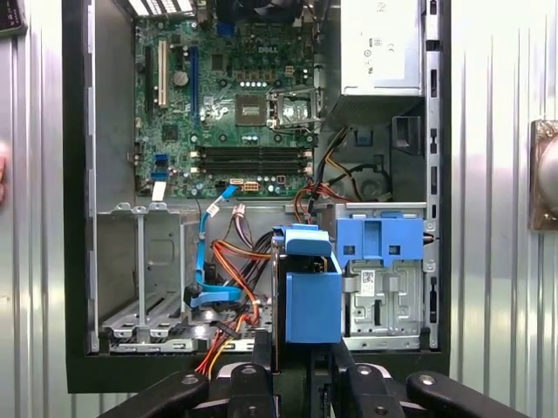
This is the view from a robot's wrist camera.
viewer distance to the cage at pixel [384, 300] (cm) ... 33
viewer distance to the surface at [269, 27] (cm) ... 47
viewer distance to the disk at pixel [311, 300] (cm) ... 12
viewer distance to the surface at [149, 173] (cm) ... 47
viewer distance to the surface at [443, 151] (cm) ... 32
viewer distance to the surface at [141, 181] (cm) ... 47
